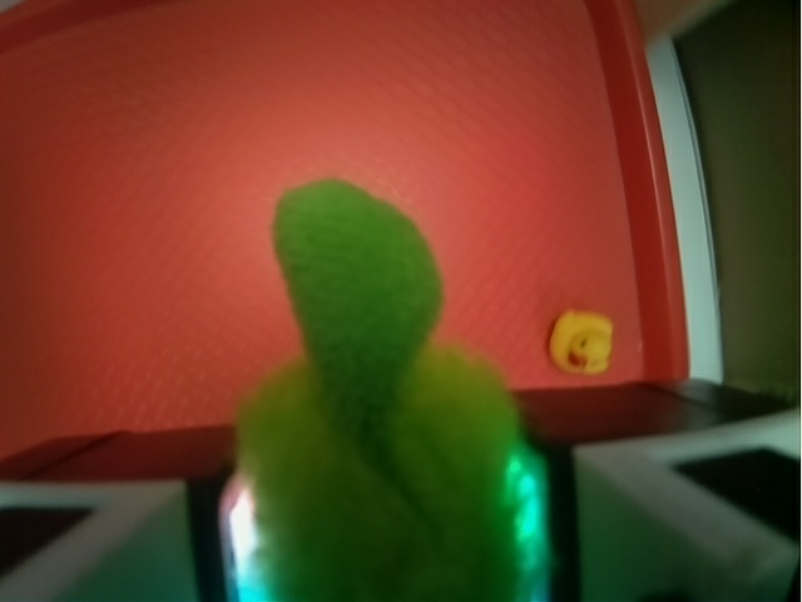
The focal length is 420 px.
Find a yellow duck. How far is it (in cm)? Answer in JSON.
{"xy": [580, 345], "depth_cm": 20.8}
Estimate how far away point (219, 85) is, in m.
0.197
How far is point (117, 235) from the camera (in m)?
0.196
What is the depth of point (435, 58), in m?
0.207
